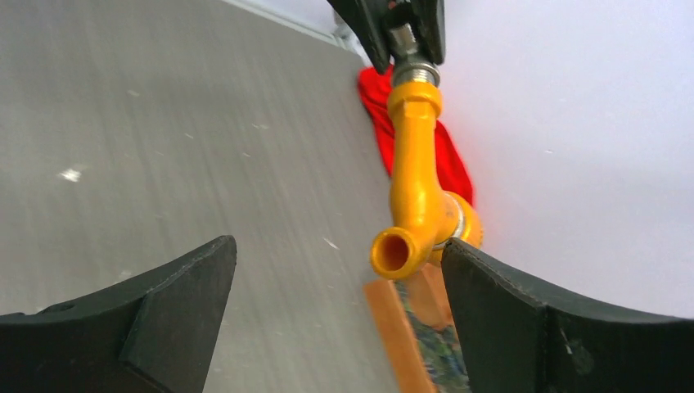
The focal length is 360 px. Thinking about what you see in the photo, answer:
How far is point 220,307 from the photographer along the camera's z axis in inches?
5.27

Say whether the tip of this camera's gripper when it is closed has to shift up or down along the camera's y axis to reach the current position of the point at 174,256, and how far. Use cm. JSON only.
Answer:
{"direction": "down", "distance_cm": 3.4}

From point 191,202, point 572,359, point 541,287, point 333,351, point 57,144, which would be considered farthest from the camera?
point 333,351

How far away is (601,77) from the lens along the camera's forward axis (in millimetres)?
554

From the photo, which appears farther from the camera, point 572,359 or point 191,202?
point 191,202

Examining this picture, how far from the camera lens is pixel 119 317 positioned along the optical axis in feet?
0.242

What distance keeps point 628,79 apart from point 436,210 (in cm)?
58.5

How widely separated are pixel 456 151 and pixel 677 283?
0.379 m

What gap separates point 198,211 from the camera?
0.366 meters

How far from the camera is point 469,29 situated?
679 mm

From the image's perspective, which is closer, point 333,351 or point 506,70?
point 333,351

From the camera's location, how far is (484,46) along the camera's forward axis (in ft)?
2.171

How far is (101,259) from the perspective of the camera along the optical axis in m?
0.287

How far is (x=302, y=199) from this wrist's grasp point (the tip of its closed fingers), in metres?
0.334

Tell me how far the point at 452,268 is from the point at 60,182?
321 mm

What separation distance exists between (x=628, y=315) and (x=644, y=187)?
2.020 ft

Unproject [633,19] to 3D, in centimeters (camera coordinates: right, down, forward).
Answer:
(43.6, -27.2, 52.5)

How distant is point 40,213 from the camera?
27.4cm

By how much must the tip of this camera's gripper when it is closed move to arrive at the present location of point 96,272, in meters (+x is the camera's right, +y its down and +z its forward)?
(-0.194, 0.039, 0.132)

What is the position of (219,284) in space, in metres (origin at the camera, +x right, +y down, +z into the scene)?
(-0.046, 0.031, 0.132)

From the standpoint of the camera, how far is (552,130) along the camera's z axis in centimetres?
60.2

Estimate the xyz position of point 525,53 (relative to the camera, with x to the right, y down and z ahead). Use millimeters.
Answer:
(323, -260, 619)

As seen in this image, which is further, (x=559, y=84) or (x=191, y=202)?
(x=559, y=84)

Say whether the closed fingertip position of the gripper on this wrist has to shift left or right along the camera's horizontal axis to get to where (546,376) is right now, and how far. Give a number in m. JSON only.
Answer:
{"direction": "right", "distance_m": 0.046}

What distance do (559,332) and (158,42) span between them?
0.504 metres

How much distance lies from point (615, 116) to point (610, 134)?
2.8cm

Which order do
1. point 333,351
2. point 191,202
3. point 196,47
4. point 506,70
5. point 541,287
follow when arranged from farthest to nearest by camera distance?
point 506,70, point 196,47, point 333,351, point 191,202, point 541,287
